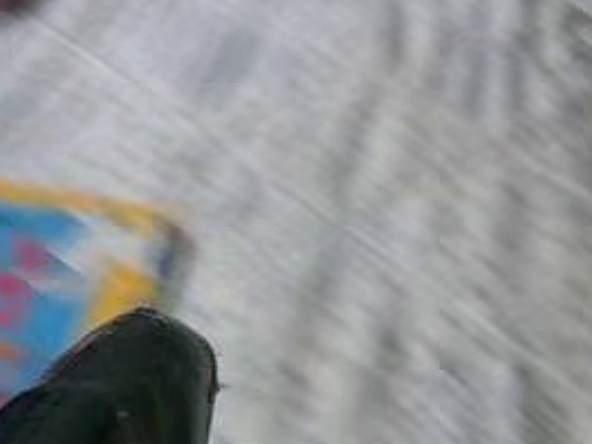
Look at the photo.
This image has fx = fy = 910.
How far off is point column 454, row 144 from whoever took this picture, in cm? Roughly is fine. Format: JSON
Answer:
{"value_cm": 44}
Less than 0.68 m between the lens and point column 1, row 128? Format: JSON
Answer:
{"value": true}
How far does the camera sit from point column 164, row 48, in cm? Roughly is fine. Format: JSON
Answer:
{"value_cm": 51}
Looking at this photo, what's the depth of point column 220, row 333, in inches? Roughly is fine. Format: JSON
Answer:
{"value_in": 13}
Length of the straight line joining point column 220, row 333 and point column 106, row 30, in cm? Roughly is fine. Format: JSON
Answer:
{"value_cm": 26}
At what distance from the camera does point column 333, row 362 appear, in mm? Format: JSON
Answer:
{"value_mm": 308}
